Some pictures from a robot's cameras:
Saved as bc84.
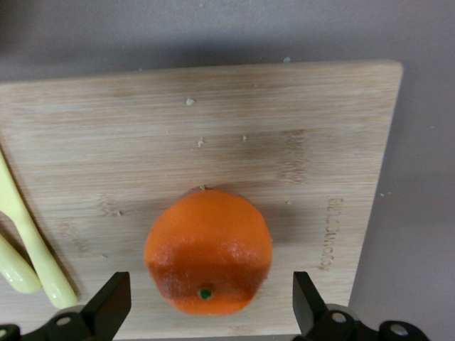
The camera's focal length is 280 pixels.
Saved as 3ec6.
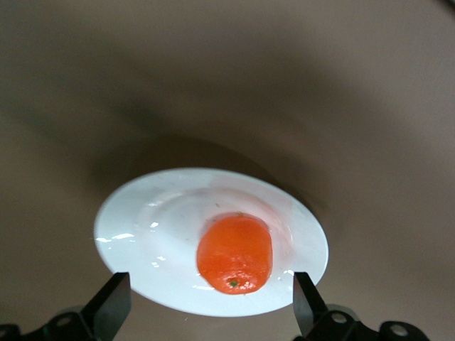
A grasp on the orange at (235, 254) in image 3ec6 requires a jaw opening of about 70 millimeters.
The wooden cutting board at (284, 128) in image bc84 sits 159 millimeters from the camera.
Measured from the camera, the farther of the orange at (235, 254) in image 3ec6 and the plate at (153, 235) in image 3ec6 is the plate.
